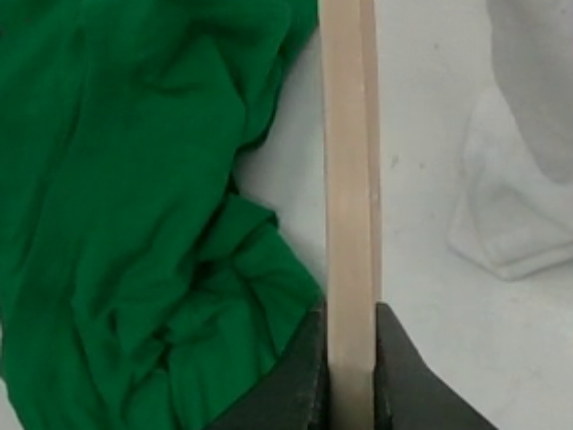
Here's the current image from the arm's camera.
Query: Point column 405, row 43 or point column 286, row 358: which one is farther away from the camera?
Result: point column 405, row 43
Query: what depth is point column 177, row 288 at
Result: 39.0 cm
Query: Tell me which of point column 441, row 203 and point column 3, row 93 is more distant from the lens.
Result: point column 3, row 93
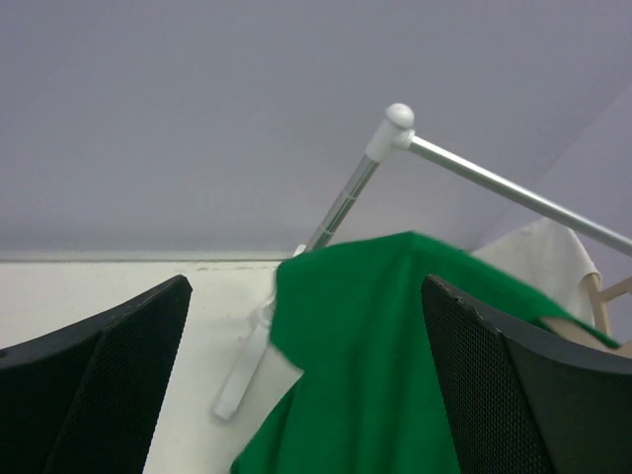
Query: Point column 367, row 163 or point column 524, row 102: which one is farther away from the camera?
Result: point column 524, row 102
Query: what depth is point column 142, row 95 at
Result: 49.6 cm
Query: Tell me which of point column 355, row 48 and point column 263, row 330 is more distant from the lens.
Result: point column 263, row 330
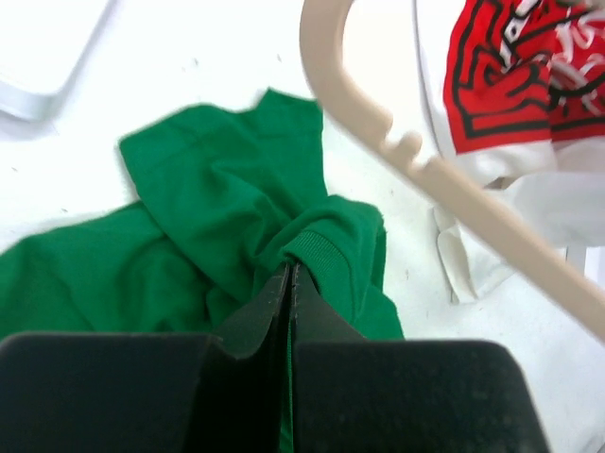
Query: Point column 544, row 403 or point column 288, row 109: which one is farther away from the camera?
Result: point column 544, row 403
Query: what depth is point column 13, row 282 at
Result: 15.4 cm
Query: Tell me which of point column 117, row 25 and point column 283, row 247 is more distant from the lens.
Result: point column 117, row 25
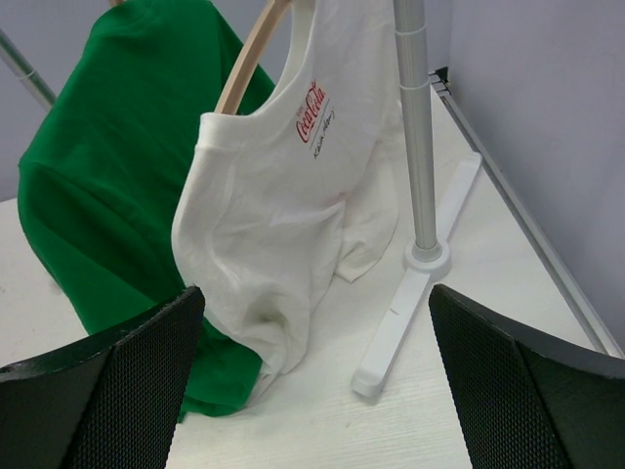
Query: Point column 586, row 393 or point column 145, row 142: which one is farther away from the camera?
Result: point column 145, row 142
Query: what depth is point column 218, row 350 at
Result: 41.4 cm
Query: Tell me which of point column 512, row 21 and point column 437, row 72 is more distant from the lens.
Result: point column 437, row 72
